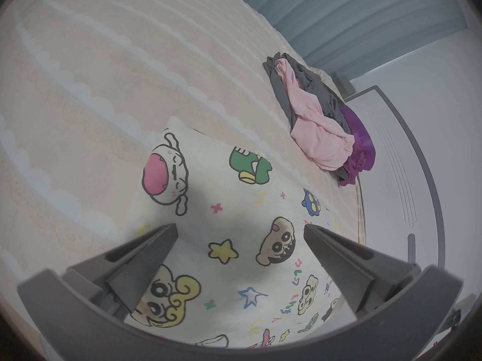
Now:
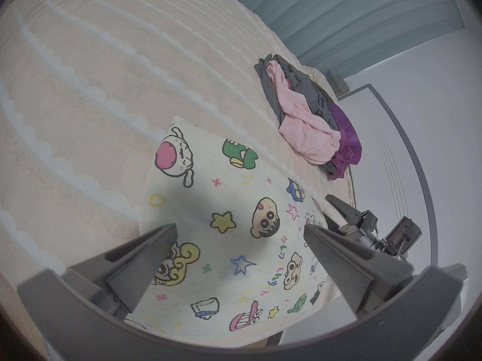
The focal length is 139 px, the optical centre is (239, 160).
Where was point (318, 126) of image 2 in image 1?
[332, 130]
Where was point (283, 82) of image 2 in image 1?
[293, 82]
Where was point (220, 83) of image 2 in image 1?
[226, 80]
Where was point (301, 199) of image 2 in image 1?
[317, 212]
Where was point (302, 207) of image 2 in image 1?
[318, 222]
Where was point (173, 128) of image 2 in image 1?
[167, 135]
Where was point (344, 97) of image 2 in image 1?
[350, 98]
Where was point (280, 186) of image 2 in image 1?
[294, 200]
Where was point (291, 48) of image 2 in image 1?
[296, 49]
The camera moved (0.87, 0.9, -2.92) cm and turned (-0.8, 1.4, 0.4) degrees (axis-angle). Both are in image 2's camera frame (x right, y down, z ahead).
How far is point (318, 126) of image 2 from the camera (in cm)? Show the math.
Match in image 1: (332, 130)
Lens distortion: too large to triangulate
Estimated depth ≈ 29.5 cm
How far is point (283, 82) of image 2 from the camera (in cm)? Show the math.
Match in image 1: (293, 82)
Lens distortion: too large to triangulate
Estimated depth ≈ 32.2 cm
